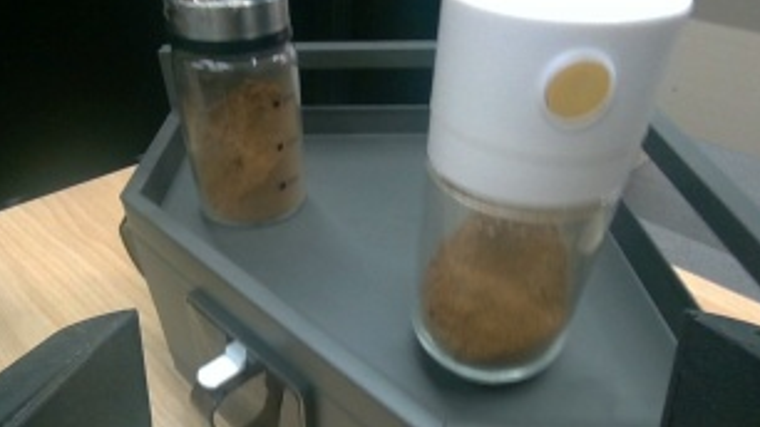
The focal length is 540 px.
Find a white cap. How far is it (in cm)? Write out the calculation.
Pixel: (550, 60)
Endpoints: (433, 99), (651, 99)
Apparent span = 651 - 433 = 218 px
Real span ≈ 5.4 cm
Depth = focal length * real span / apparent span = 540 * 5.4 / 218 = 13.4 cm
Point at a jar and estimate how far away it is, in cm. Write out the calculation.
Pixel: (234, 70)
Endpoints: (179, 112), (298, 99)
Apparent span = sqrt((298 - 179)^2 + (112 - 99)^2) = 120 px
Real span ≈ 5.5 cm
Depth = focal length * real span / apparent span = 540 * 5.5 / 120 = 24.8 cm
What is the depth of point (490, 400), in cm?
19.7
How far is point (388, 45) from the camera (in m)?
0.333
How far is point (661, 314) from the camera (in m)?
0.230
